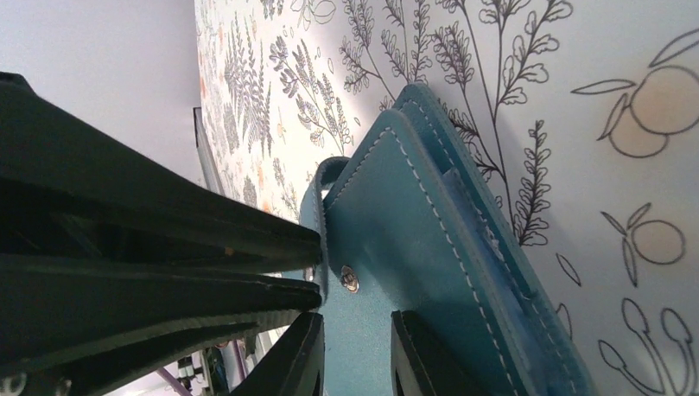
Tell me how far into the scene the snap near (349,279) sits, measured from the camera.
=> 4.4in
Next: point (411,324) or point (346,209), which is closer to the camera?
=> Point (411,324)
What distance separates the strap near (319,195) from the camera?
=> 4.5in
